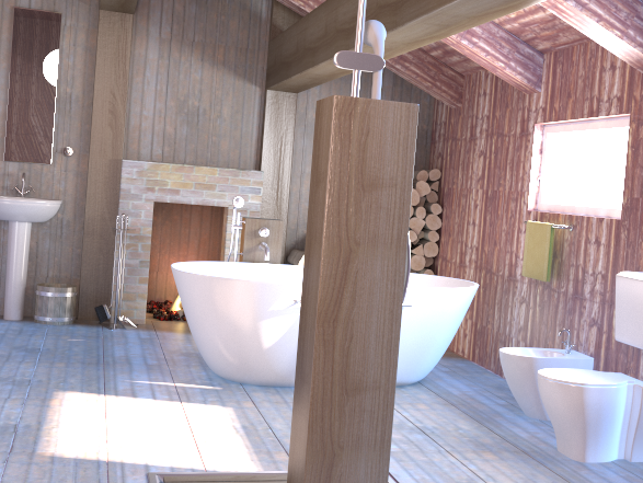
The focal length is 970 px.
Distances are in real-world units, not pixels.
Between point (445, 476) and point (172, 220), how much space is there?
5.59 meters

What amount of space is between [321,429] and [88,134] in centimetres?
560

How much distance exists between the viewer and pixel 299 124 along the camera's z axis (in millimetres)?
8305

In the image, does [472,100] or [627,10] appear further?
[472,100]

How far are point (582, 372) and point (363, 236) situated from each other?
7.69ft

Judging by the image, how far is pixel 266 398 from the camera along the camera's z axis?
5535 mm

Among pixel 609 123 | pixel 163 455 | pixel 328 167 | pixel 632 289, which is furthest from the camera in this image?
pixel 609 123

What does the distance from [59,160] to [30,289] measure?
1.05 meters

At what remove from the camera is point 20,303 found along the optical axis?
7.69 m

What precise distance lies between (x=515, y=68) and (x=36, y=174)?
12.8ft

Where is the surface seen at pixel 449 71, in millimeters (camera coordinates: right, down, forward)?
(1039, -1377, 7799)

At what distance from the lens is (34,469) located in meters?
3.99

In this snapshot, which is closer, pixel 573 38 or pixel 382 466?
pixel 382 466

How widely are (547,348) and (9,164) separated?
452cm

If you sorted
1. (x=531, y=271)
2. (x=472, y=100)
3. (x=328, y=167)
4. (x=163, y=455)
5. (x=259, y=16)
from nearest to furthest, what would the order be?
1. (x=328, y=167)
2. (x=163, y=455)
3. (x=531, y=271)
4. (x=472, y=100)
5. (x=259, y=16)

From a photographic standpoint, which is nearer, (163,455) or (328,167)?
(328,167)

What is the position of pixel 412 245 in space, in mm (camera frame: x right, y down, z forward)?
(775, 37, 8230)

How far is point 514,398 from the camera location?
5.97 meters

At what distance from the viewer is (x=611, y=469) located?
448 centimetres

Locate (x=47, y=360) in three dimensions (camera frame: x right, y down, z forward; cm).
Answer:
(-169, 74, 619)

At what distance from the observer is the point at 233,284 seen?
5575 millimetres

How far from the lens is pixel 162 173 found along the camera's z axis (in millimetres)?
7881

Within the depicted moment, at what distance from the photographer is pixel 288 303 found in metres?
5.62
